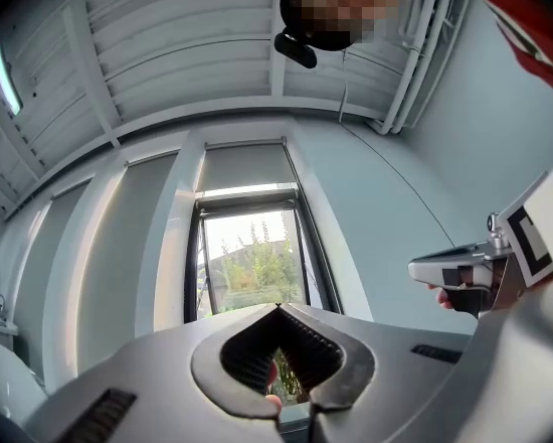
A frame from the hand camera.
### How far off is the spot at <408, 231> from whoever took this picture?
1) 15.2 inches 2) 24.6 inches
2

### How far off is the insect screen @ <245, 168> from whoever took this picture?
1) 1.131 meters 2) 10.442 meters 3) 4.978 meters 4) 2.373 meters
1

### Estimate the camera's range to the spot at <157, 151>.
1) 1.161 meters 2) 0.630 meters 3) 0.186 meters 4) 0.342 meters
1

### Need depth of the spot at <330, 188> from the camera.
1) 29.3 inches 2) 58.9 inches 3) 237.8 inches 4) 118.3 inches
1

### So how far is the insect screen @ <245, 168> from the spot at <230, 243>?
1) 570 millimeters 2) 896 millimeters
1

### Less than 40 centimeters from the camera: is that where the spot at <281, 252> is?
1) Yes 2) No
2

